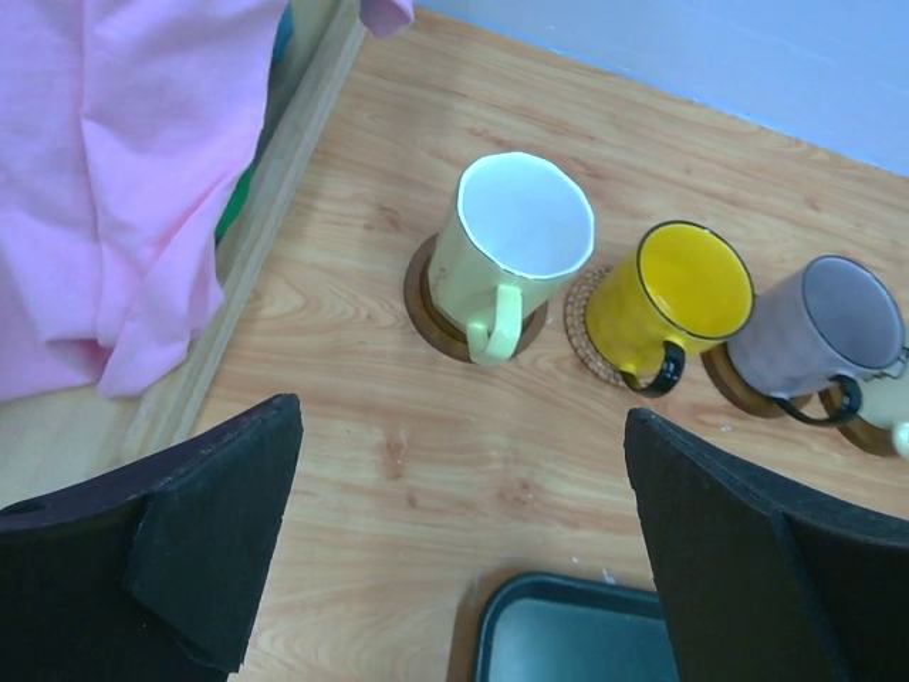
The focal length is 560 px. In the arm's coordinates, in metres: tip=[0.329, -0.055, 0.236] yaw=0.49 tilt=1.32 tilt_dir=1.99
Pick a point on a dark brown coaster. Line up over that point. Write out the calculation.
Dark brown coaster: pixel (431, 323)
Spot straight below the gripper: (366, 521)
Offset right in the picture: about 0.031 m
Offset up in the picture: about 0.135 m
Picture right, in the arm's axes = (cos(yaw), sin(yaw)) = (cos(0.49), sin(0.49)) = (0.882, 0.471)
Picture up, in the arm's axes = (-sin(yaw), cos(yaw)) = (-0.471, 0.882)
Move = offset right * picture right + offset up * picture up = 0.031 * (0.882, 0.471) + 0.135 * (-0.471, 0.882) = (-0.036, 0.134) m
Target = tip + move = (0.329, -0.055) + (-0.036, 0.134) = (0.293, 0.079) m
Distance to move = sqrt((-0.036)^2 + 0.134^2) = 0.139 m
Lined up to begin with (within 0.02 m)? 0.139 >= 0.02, so no
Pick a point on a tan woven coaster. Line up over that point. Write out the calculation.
Tan woven coaster: pixel (575, 340)
Spot straight below the gripper: (366, 521)
Offset right in the picture: about 0.146 m
Offset up in the picture: about 0.141 m
Picture right, in the arm's axes = (cos(yaw), sin(yaw)) = (cos(0.49), sin(0.49)) = (0.882, 0.471)
Picture up, in the arm's axes = (-sin(yaw), cos(yaw)) = (-0.471, 0.882)
Move = offset right * picture right + offset up * picture up = 0.146 * (0.882, 0.471) + 0.141 * (-0.471, 0.882) = (0.062, 0.193) m
Target = tip + move = (0.329, -0.055) + (0.062, 0.193) = (0.391, 0.138) m
Distance to move = sqrt(0.062^2 + 0.193^2) = 0.203 m
Lined up to begin with (within 0.02 m)? 0.203 >= 0.02, so no
